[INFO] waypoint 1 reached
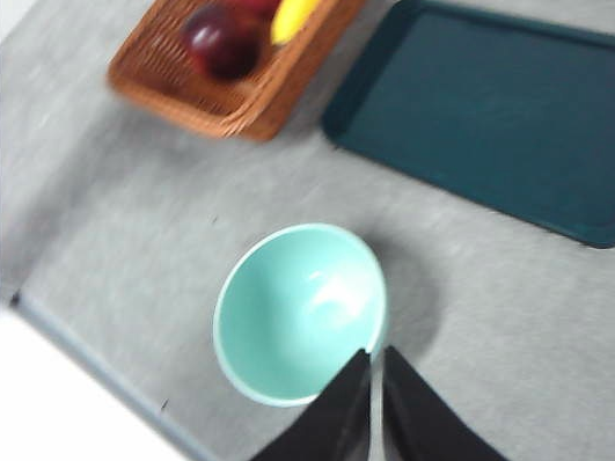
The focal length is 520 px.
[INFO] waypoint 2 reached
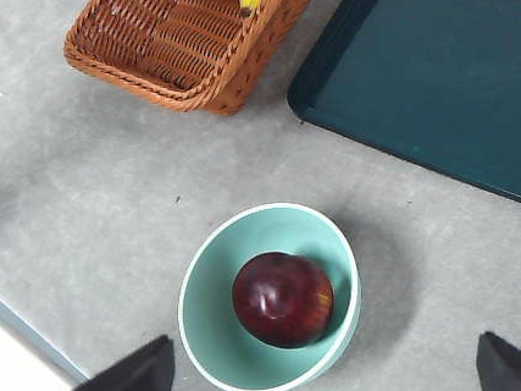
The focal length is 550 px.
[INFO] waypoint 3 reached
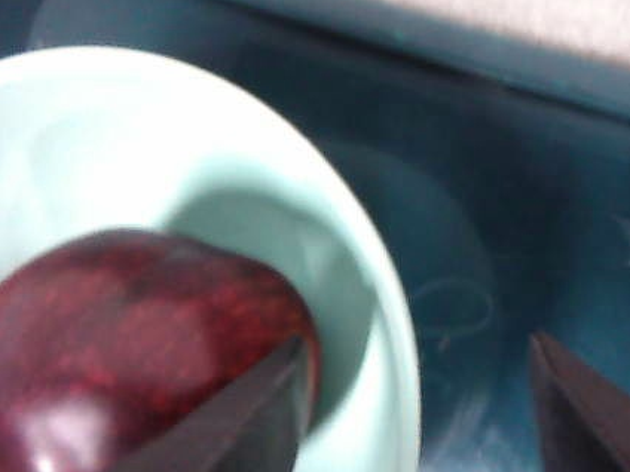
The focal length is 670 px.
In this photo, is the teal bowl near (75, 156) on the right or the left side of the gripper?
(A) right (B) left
B
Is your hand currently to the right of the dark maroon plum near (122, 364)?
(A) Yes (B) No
A
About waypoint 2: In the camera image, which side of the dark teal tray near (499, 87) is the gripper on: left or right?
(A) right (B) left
B
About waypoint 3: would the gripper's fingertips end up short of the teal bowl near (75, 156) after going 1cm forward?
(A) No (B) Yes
B
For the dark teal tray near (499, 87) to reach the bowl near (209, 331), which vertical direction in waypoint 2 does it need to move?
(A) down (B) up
A
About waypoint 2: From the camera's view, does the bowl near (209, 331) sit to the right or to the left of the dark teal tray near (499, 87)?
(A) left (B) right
A
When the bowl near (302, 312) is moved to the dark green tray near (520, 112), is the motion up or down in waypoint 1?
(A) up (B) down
A
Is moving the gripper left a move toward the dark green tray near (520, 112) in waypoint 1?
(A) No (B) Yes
A
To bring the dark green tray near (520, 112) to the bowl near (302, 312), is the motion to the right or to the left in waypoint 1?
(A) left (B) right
A
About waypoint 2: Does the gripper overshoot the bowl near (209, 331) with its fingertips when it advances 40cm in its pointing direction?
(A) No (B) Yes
B
